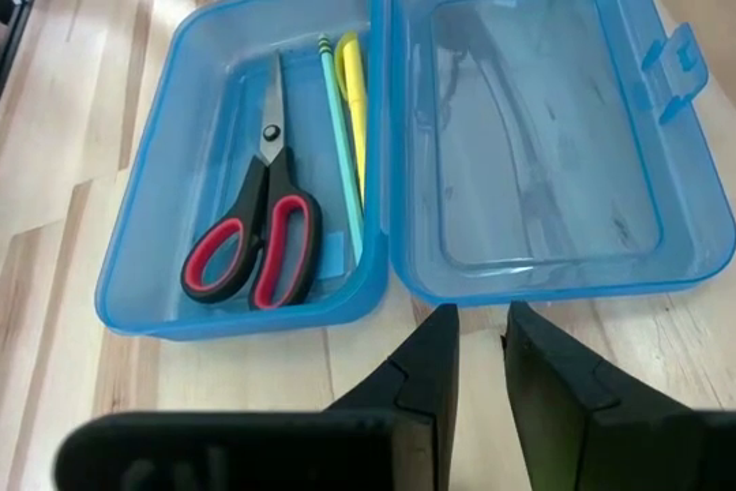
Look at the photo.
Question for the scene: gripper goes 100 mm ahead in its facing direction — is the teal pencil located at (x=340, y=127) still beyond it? yep
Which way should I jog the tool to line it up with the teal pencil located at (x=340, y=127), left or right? left
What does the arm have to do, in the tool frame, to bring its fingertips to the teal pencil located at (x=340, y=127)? left by 6.5 cm, up by 3.2 cm and forward by 16.4 cm
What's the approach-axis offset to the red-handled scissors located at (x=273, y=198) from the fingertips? 13.5 cm
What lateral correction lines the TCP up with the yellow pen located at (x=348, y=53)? left by 6.4 cm
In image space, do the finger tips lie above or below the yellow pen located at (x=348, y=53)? below
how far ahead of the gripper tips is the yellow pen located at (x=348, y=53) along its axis 19.8 cm
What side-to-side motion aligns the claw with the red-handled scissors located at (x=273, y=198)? left by 9.7 cm
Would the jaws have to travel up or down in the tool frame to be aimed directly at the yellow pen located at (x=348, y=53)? up
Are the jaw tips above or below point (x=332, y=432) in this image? above
